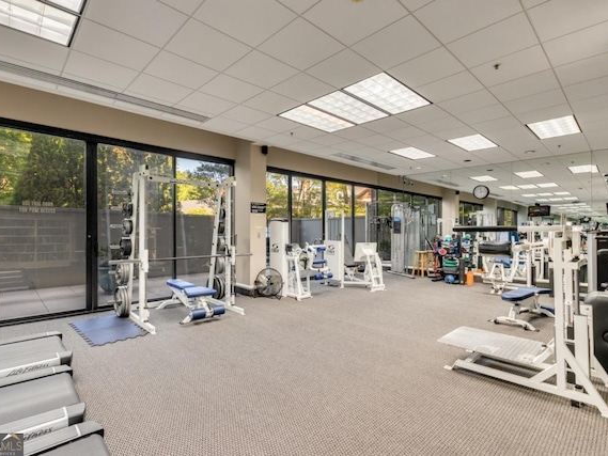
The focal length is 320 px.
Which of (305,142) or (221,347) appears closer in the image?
(221,347)

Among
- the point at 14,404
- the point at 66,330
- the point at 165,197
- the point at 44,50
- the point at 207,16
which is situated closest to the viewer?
the point at 14,404

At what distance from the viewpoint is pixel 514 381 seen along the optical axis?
276cm

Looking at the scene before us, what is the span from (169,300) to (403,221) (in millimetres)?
6615

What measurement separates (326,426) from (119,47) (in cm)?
365

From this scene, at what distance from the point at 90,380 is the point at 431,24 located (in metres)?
4.18

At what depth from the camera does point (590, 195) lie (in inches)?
412

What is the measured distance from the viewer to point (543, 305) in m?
5.04

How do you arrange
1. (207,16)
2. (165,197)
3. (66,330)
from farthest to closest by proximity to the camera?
(165,197) → (66,330) → (207,16)

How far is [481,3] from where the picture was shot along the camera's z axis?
95.8 inches

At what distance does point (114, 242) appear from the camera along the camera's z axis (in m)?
5.25

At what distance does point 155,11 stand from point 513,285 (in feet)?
24.9

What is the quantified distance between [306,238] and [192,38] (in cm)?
606

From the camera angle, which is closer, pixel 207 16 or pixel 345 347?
pixel 207 16

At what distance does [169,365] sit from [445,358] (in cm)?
276

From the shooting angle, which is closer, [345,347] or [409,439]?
[409,439]

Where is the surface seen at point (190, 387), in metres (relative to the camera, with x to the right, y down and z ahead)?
(-0.96, 1.34, 2.71)

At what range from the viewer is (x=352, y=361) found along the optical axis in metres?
3.25

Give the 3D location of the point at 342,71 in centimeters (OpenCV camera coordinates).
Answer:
(41, -168, 347)

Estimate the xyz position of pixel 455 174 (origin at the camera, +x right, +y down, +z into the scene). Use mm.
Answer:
(4342, -1532, 9411)

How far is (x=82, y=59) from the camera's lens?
3.21 m

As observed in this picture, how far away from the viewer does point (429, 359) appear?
3.32 metres

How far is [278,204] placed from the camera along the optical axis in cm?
755
